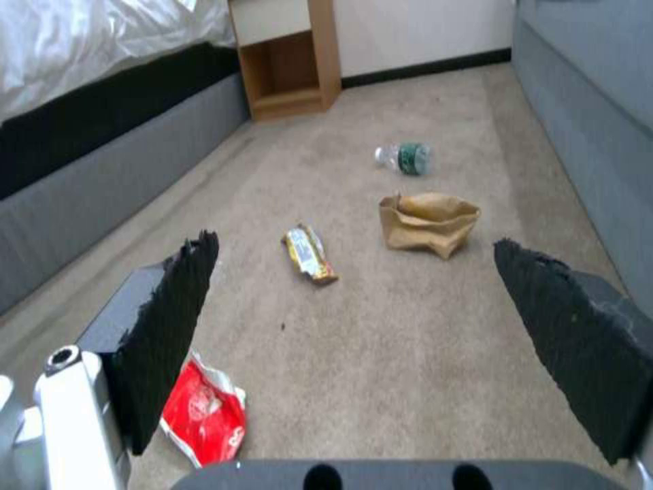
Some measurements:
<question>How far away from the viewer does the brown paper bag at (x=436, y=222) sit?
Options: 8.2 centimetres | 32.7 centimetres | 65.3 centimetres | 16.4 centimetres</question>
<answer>65.3 centimetres</answer>
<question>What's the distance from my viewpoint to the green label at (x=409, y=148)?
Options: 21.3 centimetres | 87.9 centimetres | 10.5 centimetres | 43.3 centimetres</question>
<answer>87.9 centimetres</answer>
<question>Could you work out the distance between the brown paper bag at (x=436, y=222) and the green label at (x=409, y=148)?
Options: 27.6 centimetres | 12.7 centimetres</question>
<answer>27.6 centimetres</answer>
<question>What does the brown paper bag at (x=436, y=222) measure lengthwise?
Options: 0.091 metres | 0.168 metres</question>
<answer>0.168 metres</answer>
